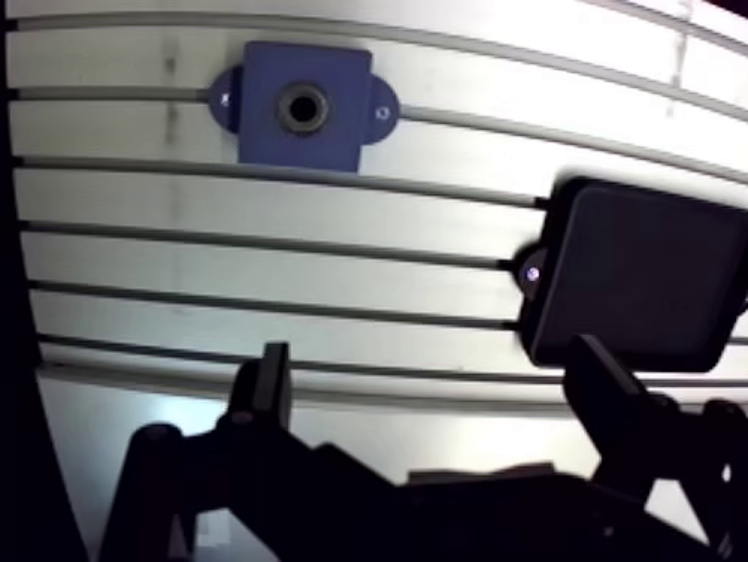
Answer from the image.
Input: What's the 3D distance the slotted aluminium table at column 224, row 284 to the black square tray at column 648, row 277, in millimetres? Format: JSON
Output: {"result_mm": 328}
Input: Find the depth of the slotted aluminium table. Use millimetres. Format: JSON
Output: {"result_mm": 410}
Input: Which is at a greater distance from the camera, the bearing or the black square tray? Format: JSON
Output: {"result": "black square tray"}
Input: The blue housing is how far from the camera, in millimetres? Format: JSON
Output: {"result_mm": 336}
